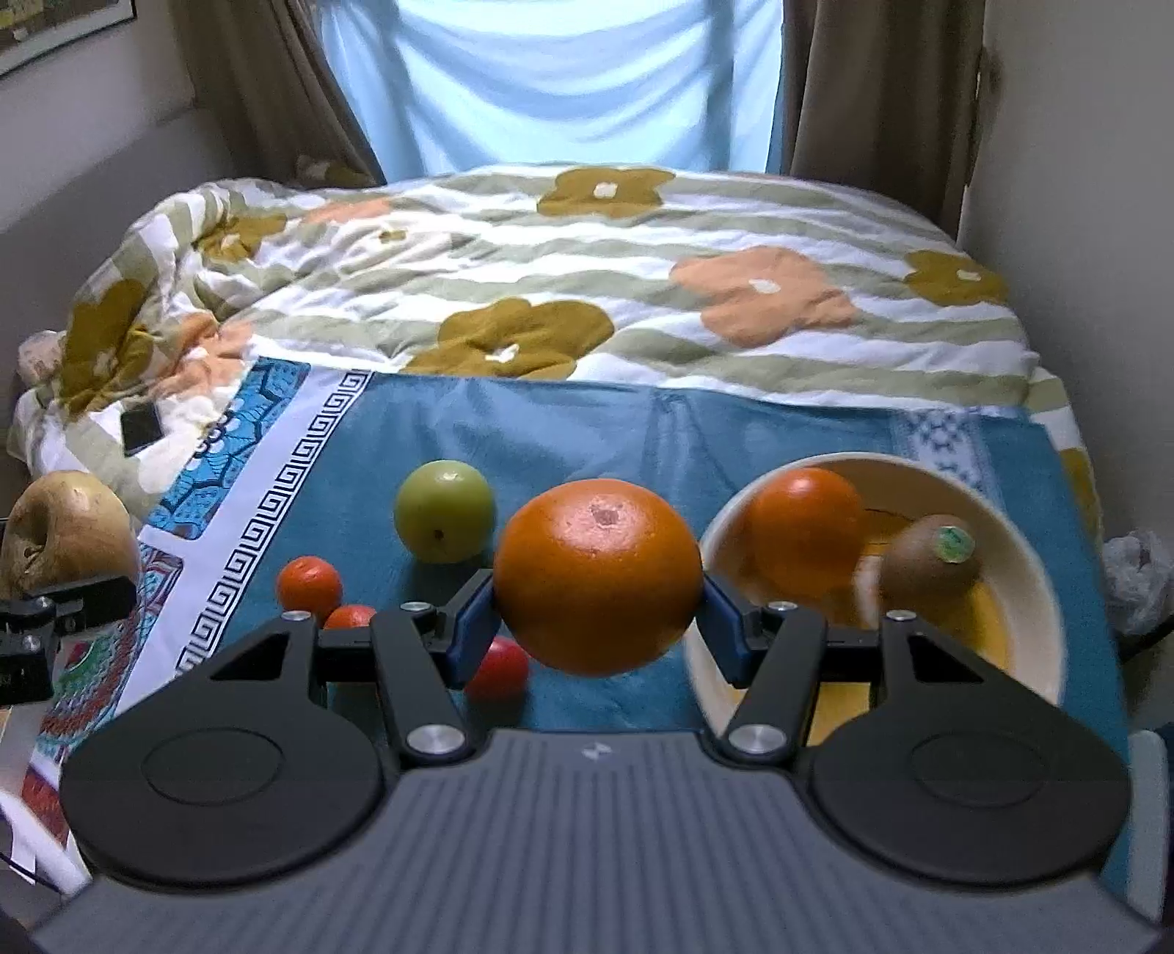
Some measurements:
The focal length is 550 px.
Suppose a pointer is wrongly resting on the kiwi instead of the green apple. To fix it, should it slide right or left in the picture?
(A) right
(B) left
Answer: (B)
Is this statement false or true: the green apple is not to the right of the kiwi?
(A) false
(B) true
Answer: (B)
